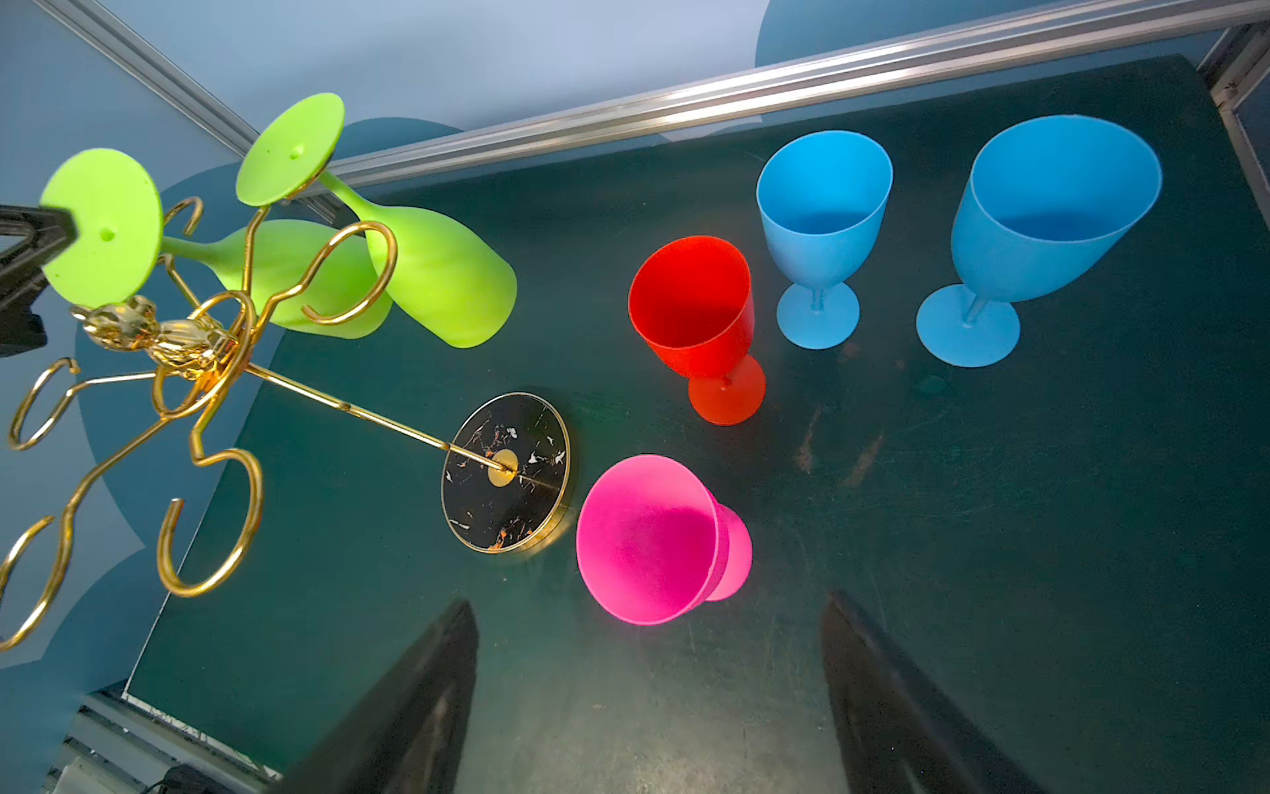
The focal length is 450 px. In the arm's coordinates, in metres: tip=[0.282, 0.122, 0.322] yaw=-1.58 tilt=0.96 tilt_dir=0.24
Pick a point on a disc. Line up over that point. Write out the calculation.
Disc: pixel (500, 519)
Where the gripper would land: (762, 600)
Gap right in the image ≈ -0.246 m
Gap up in the image ≈ 0.070 m
Image right, in the arm's axes = (cos(yaw), sin(yaw)) = (cos(-1.58), sin(-1.58)) = (-0.009, -1.000)
Image up, in the arm's axes = (-sin(yaw), cos(yaw)) = (1.000, -0.009)
Move = gap right * image right + gap up * image up = -0.246 * (-0.009, -1.000) + 0.070 * (1.000, -0.009) = (0.072, 0.245) m
Goal = tip + move = (0.282, 0.122) + (0.072, 0.245) = (0.354, 0.367) m
Distance to move = sqrt(0.072^2 + 0.245^2) = 0.255 m
Lined up already (within 0.02 m)? 0.255 >= 0.02, so no
